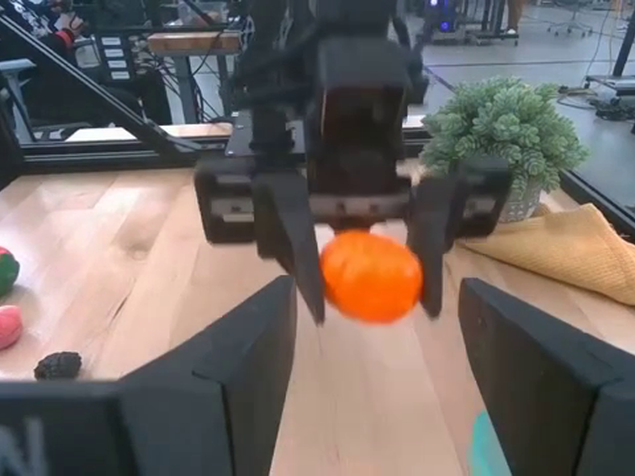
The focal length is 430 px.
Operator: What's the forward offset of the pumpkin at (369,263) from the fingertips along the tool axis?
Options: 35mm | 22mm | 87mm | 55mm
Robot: 87mm
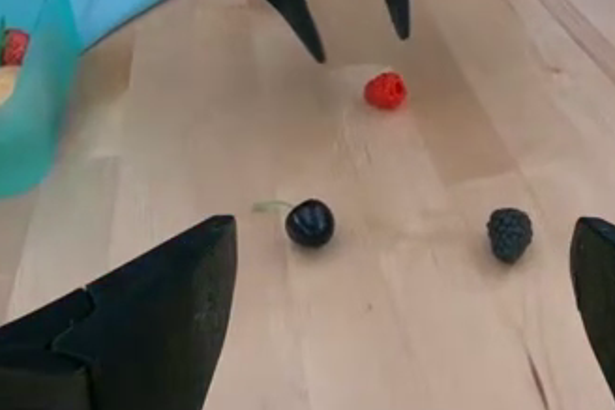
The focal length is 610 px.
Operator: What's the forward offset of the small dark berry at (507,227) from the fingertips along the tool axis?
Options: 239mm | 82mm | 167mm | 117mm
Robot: 167mm
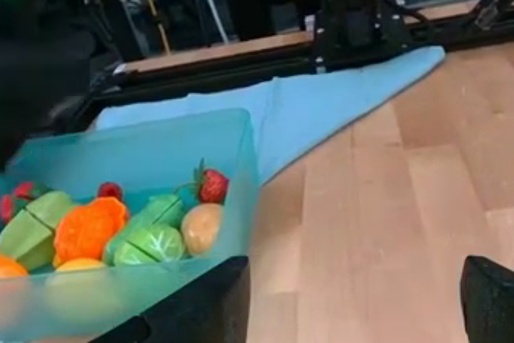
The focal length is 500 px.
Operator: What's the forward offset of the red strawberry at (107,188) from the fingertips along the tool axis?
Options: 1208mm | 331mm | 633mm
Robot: 331mm
